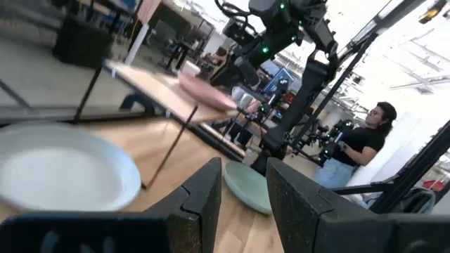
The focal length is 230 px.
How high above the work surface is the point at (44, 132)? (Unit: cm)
1.5 centimeters.
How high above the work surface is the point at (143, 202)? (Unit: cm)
0.0 centimeters.
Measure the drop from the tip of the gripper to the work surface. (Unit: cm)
23.4 centimeters.
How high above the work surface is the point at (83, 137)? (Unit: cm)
2.4 centimeters.
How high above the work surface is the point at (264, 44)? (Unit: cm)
33.5 centimeters.
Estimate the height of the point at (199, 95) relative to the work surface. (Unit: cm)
16.2 centimeters.
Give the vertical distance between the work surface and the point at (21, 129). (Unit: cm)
1.7 centimeters.
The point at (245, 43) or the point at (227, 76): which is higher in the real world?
The point at (245, 43).
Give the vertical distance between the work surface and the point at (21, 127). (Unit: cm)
1.7 centimeters.
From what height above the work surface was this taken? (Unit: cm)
27.2 centimeters.
